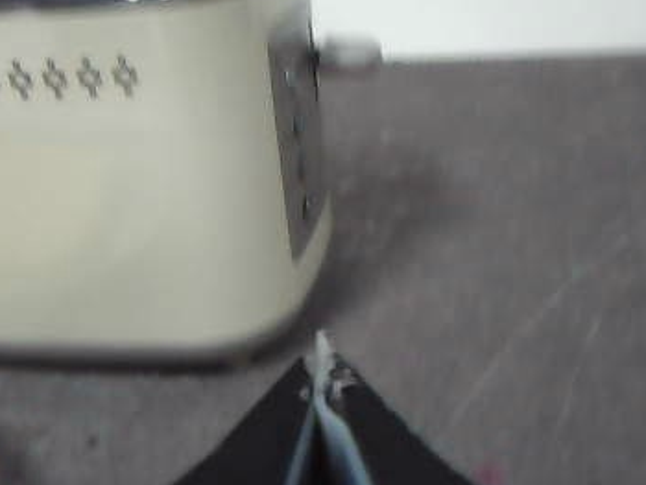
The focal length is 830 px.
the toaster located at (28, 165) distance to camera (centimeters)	32.3
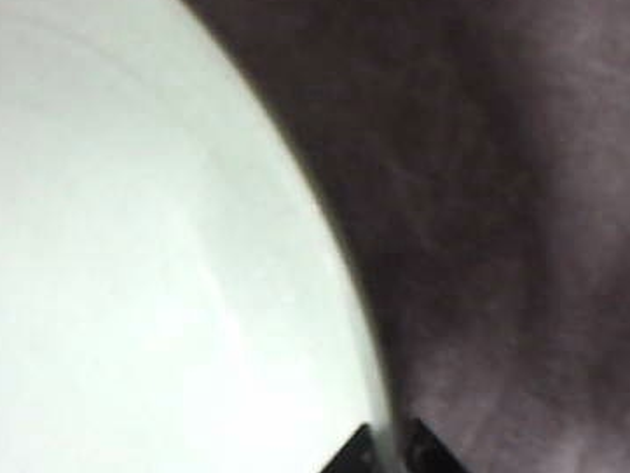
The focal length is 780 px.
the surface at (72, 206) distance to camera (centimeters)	16.7
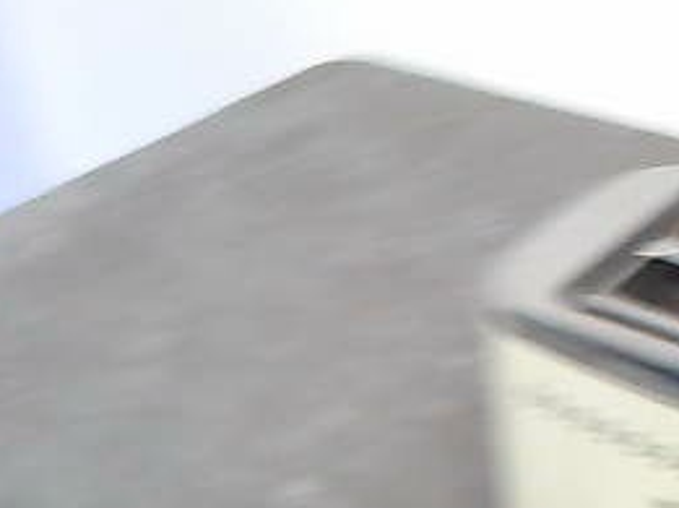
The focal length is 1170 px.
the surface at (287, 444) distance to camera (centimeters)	69.1
